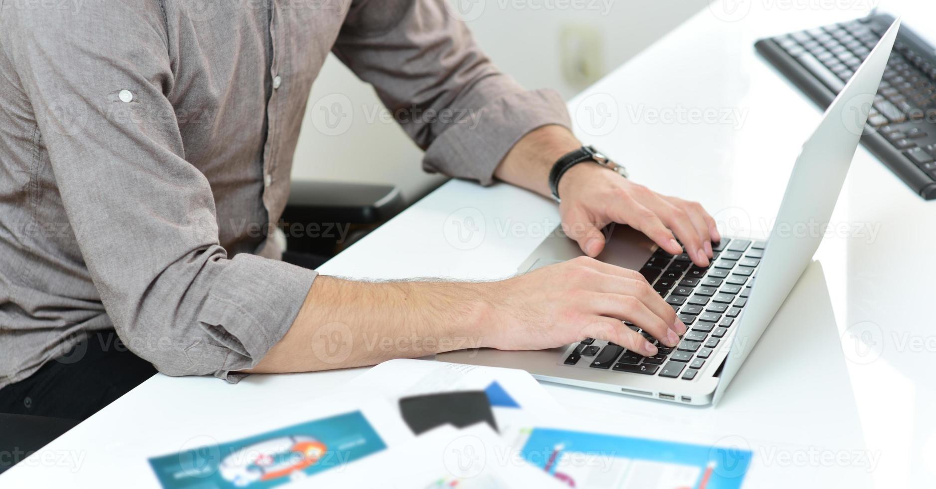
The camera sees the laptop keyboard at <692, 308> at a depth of 105.3 cm.
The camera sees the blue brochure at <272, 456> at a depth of 90.0 cm.
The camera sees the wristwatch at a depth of 129.7 cm.
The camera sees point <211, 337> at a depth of 99.9 cm.
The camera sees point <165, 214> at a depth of 101.3 cm.
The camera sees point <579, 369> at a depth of 99.5 cm.
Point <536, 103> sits 140.7 cm from the camera.
